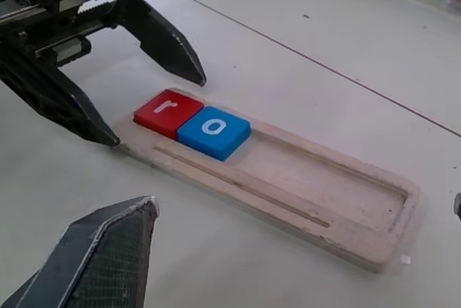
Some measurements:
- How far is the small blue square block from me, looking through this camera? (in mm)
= 238
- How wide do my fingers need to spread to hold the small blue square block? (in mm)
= 32
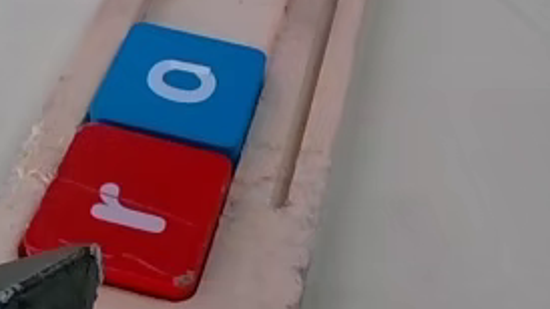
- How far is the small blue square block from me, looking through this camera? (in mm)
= 164
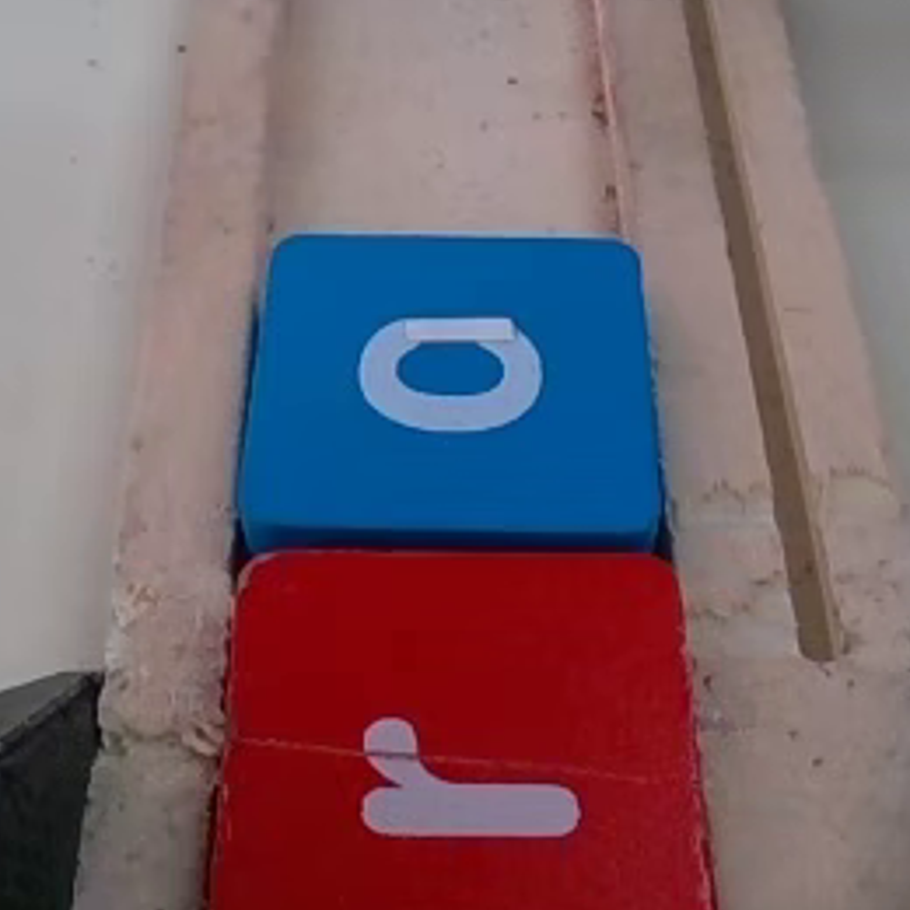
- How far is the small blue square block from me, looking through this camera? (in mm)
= 108
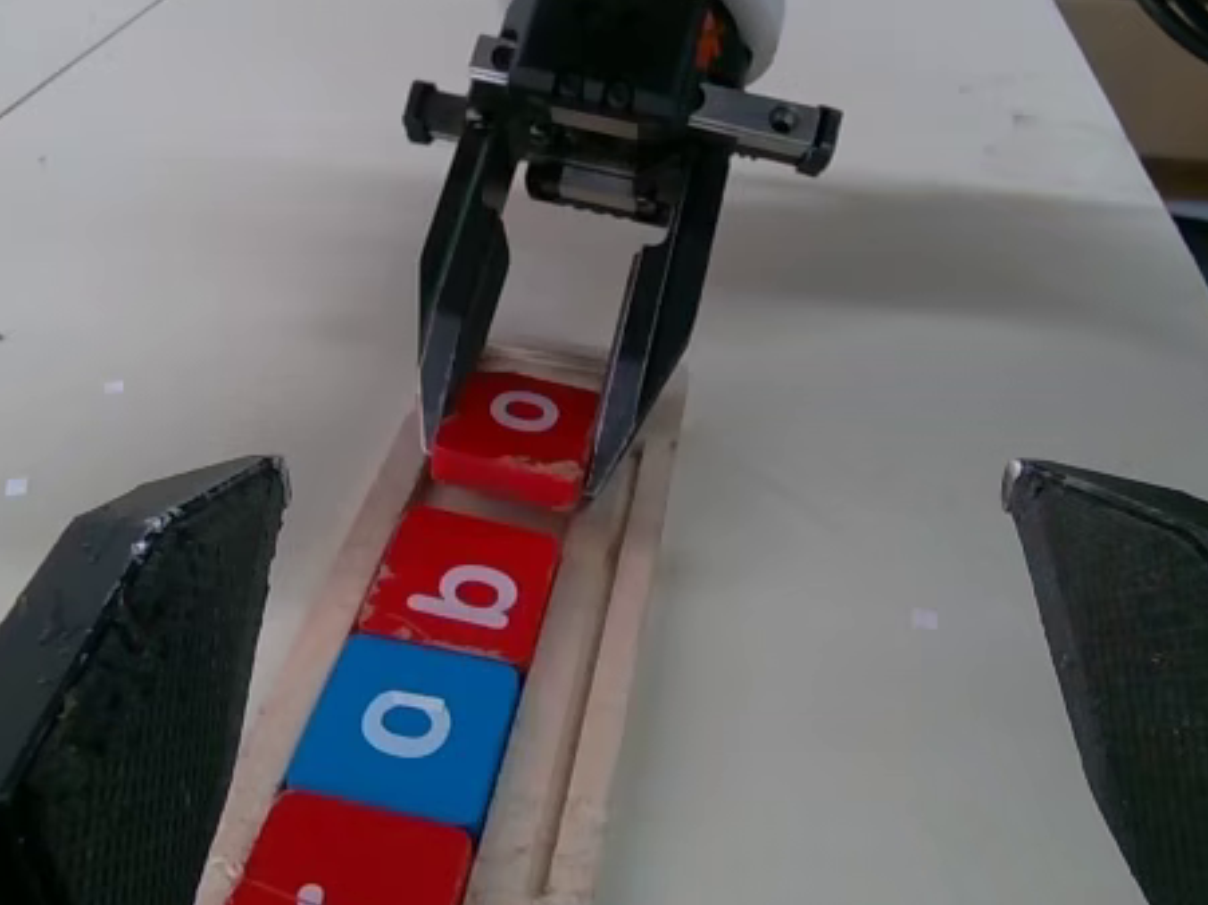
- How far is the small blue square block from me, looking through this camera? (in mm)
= 169
